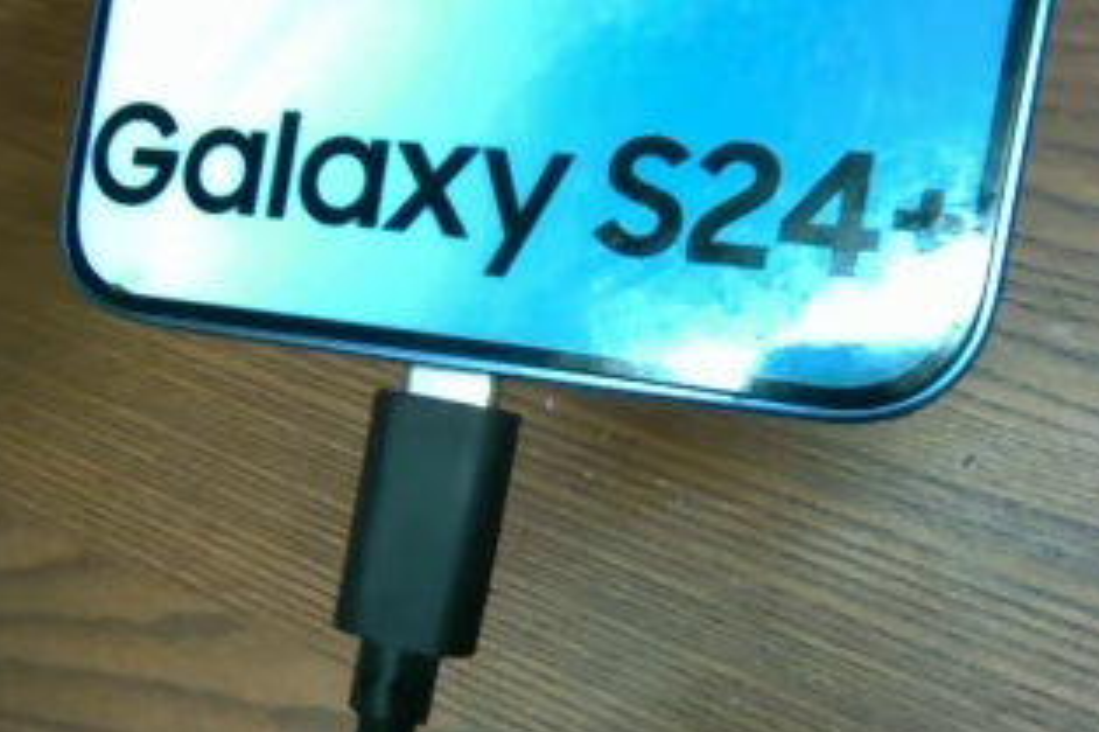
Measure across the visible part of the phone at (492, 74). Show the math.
True size ≈ 7.4 cm
Edges: (96, 21), (1022, 147)
Size in the image = √((1022 - 96)² + (147 - 21)²) = 935 px
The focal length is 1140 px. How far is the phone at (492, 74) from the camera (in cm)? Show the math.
Distance = focal length · true size / size in the image = 1140 · 7.4 / 935 = 9.0 cm
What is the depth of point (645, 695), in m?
0.260
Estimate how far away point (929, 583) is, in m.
0.243
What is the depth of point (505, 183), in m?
0.090
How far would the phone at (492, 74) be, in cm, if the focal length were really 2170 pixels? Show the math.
Distance = focal length · true size / size in the image = 2170 · 7.4 / 935 = 17.2 cm
